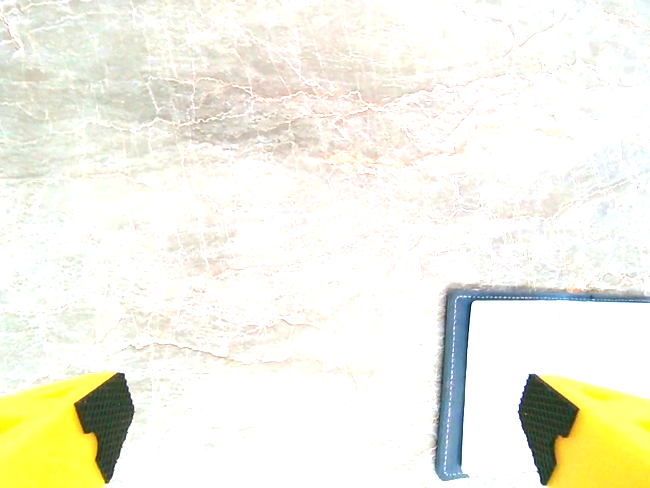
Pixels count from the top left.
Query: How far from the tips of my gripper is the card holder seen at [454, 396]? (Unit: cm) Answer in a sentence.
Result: The straight-line distance between the gripper tips and the card holder seen at [454, 396] is 15.0 cm.
